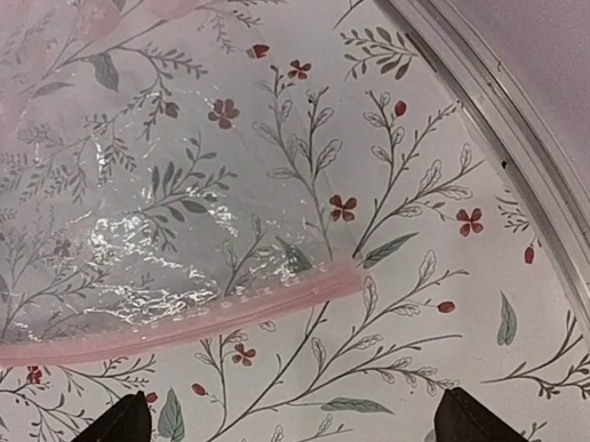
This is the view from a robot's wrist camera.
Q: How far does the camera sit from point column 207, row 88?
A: 20.0 cm.
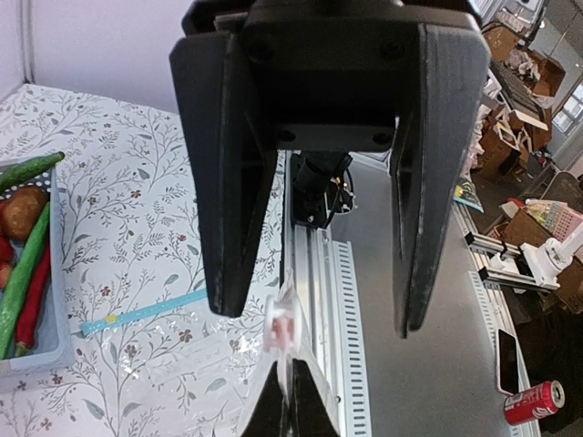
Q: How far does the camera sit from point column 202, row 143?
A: 7.6 cm.
